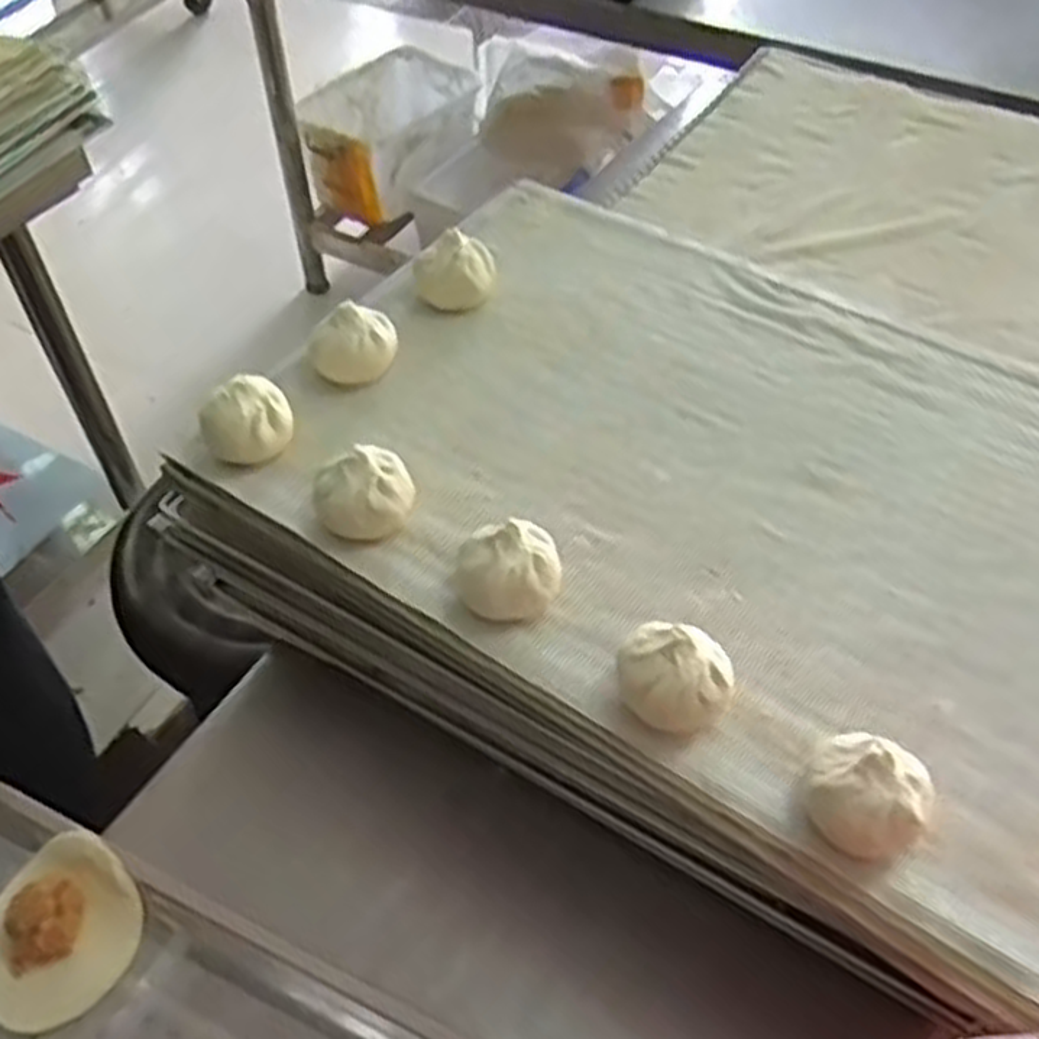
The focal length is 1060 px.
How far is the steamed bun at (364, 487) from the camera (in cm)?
59.9
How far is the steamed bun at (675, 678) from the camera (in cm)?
52.0
